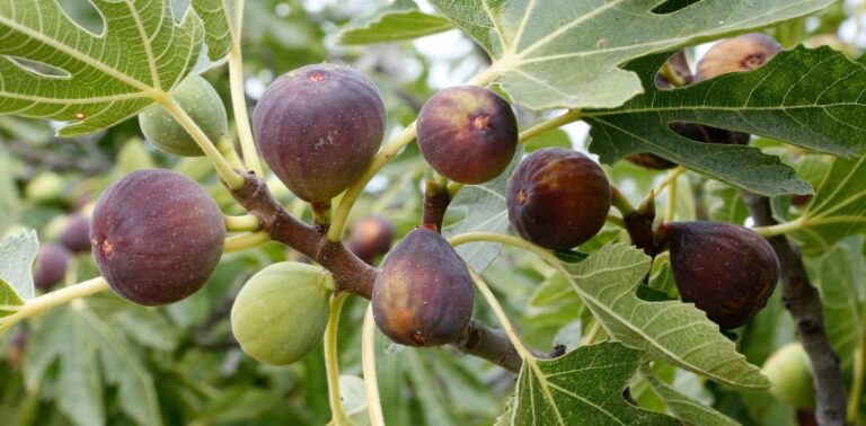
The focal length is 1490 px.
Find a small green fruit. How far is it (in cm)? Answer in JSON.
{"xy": [282, 312], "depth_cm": 56.0}
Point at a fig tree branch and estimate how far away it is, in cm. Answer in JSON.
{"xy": [355, 268], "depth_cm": 56.5}
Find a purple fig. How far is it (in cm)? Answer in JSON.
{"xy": [722, 268], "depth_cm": 55.8}
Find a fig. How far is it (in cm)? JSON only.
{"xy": [319, 129], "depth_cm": 52.0}
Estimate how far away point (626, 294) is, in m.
0.54
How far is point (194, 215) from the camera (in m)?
0.52
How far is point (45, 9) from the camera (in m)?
0.51
